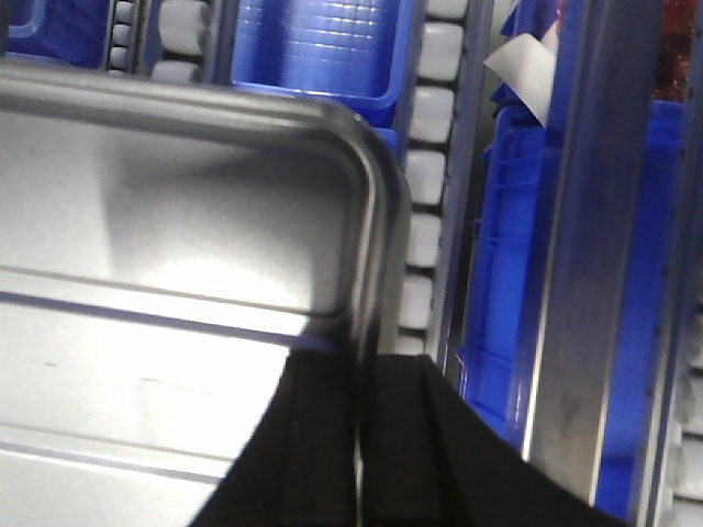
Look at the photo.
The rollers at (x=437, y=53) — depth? roughly 0.308 m
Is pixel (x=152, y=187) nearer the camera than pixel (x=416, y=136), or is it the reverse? pixel (x=152, y=187)
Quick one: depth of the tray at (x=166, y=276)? roughly 0.129 m
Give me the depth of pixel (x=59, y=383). roughly 0.135 m
